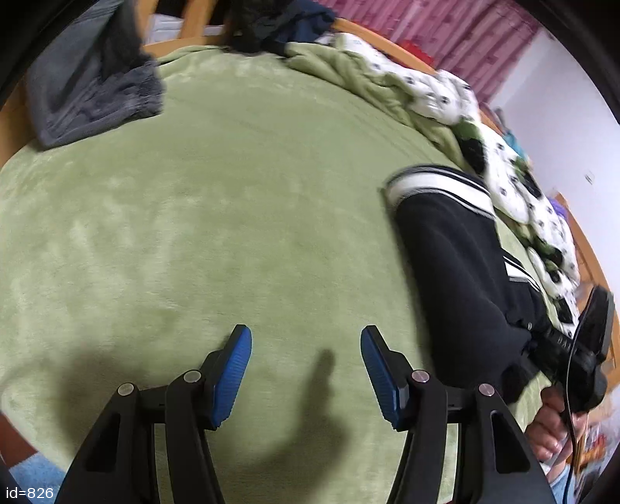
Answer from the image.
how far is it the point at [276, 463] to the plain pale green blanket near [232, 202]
Approximately 17.8 cm
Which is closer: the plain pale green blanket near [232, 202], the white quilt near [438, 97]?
The plain pale green blanket
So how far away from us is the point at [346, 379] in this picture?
Approximately 13.3 cm
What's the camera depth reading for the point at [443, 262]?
Approximately 18.6 cm
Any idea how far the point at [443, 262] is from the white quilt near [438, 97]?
Approximately 67.5 cm
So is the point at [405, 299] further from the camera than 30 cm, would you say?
No
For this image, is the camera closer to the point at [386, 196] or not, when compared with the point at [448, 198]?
No
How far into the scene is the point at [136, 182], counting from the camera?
Approximately 14.5 cm
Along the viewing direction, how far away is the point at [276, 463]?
Approximately 9.2 cm
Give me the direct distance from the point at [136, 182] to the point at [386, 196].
Approximately 26.8 cm
